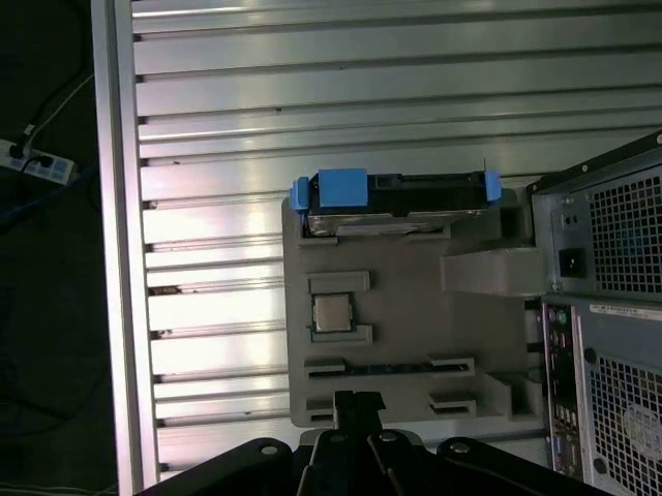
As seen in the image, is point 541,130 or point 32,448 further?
point 32,448

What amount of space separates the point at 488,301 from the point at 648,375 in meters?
0.14

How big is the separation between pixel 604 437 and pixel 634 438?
29 millimetres

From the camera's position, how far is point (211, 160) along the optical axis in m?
0.38

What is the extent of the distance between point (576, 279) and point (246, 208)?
29.3 cm

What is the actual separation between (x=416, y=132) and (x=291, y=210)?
0.14 m

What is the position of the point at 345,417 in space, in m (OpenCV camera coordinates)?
(0.006, 0.055, 0.137)

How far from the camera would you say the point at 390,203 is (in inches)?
8.86

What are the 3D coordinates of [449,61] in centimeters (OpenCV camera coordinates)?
(11.6, -18.4, 39.2)

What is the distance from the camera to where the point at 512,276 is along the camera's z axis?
23.5 centimetres

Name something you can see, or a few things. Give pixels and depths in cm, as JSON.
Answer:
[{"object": "disk", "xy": [398, 192], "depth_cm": 22.6}]

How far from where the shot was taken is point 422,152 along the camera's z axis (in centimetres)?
38.6

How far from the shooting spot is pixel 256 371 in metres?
0.37

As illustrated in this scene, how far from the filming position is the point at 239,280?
377 millimetres

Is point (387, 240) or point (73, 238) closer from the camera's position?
point (387, 240)

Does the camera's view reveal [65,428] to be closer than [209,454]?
No

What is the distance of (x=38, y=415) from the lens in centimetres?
116.2

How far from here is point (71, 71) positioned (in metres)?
1.22
